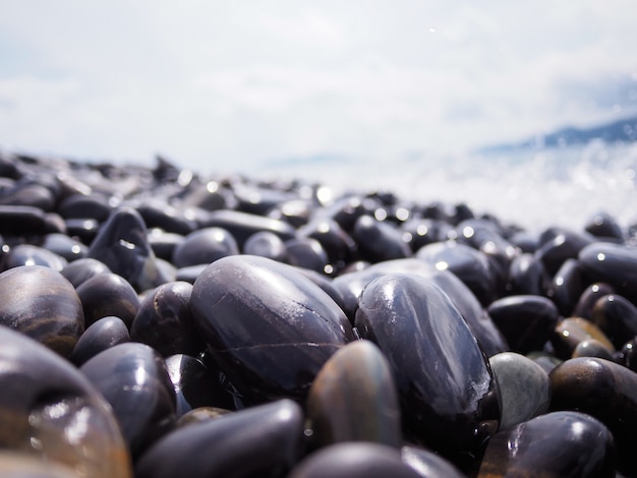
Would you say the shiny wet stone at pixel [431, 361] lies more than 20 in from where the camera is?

nope

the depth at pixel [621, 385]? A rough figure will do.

around 31 cm

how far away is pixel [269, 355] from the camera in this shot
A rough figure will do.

around 28 cm

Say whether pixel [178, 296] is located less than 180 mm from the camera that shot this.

nope

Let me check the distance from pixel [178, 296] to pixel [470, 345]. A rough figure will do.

around 13 cm

